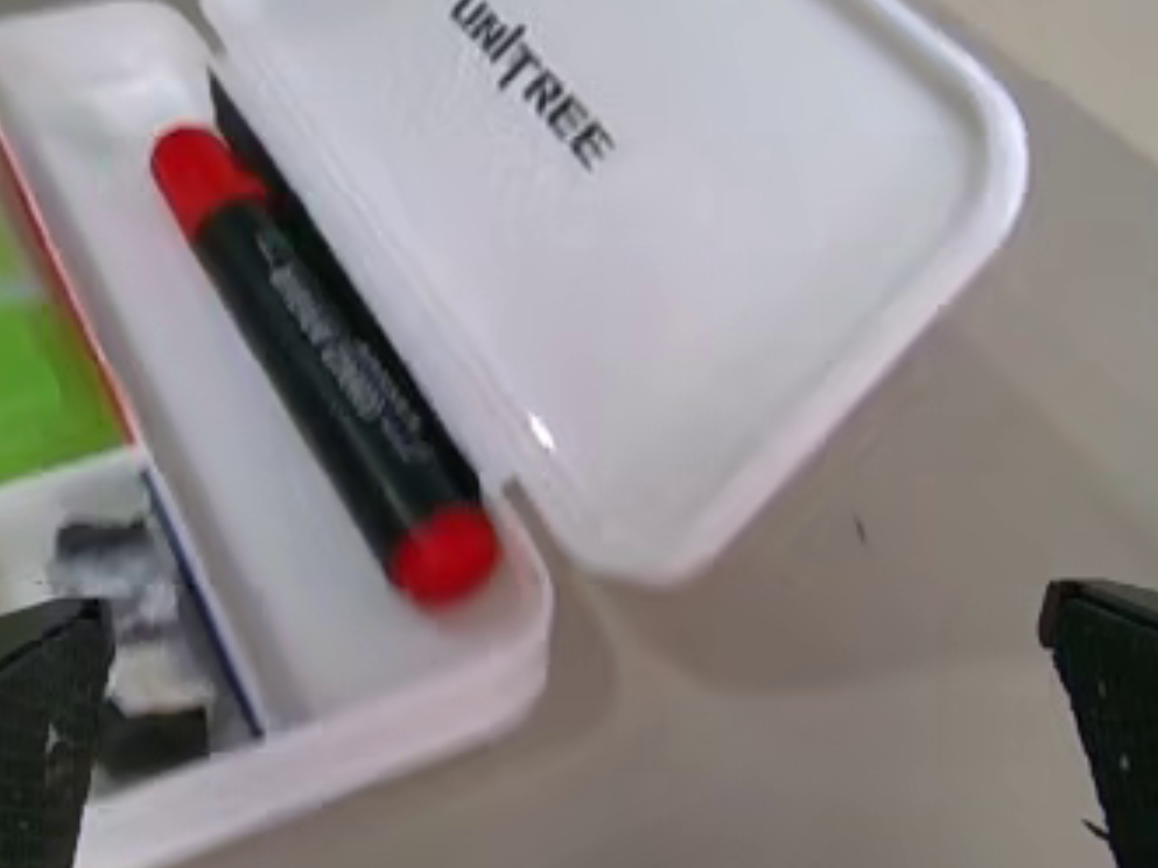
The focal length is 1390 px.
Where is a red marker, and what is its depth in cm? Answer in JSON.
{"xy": [355, 404], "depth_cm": 23.6}
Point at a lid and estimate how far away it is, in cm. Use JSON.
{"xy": [648, 176], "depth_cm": 22.5}
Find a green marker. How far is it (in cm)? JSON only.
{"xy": [19, 397], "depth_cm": 24.3}
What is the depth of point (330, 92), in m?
0.285
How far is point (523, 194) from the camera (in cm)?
24.3
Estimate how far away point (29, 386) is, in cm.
24.4
